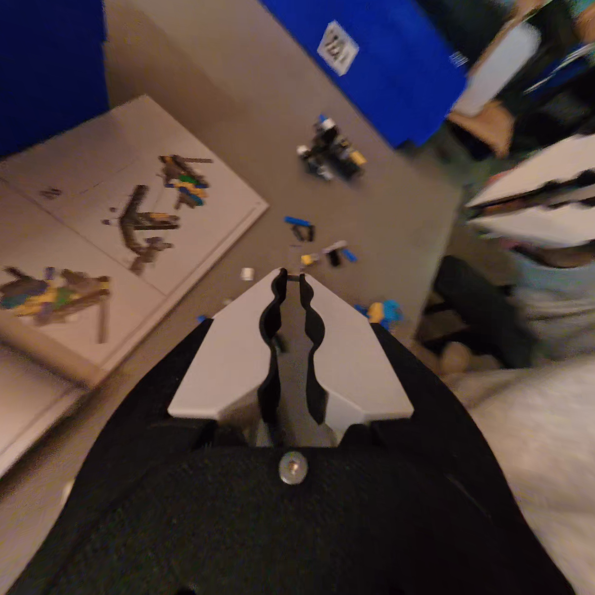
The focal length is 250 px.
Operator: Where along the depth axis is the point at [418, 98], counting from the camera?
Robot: The depth is 28.9 cm.
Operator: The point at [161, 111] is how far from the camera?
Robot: I'd say 20.1 cm.
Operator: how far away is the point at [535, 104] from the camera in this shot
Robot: The point at [535, 104] sits about 109.2 cm away.
